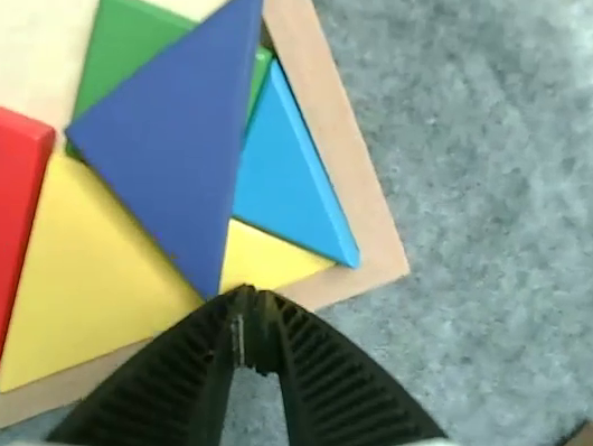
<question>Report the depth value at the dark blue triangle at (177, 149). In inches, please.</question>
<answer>4.0 in</answer>
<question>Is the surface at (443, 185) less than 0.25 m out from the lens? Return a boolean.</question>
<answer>true</answer>
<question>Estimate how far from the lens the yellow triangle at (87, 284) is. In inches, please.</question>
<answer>4.7 in</answer>
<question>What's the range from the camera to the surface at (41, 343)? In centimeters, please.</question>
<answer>12.5 cm</answer>
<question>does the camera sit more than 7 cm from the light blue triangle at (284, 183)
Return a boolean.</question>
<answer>true</answer>
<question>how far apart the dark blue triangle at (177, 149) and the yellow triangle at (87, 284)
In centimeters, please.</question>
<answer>4.2 cm</answer>
